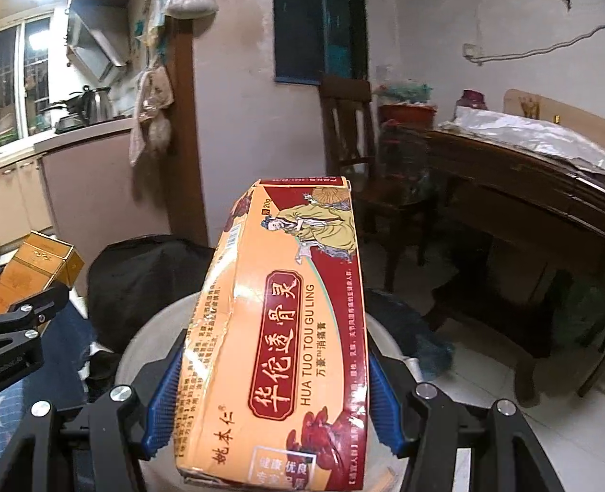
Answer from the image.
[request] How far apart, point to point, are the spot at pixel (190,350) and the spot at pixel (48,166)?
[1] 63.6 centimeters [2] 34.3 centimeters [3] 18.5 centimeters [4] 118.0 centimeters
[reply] 4
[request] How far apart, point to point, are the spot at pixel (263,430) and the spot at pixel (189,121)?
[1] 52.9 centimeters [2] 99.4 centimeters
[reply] 2
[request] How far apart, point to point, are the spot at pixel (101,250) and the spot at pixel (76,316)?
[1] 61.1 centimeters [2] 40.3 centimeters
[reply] 1
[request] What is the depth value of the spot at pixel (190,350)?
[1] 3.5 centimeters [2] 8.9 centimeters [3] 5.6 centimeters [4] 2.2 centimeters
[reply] 2
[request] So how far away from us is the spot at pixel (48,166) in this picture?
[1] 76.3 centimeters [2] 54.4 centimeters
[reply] 1
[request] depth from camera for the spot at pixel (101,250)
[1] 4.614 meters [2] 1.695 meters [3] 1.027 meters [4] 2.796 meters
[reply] 3
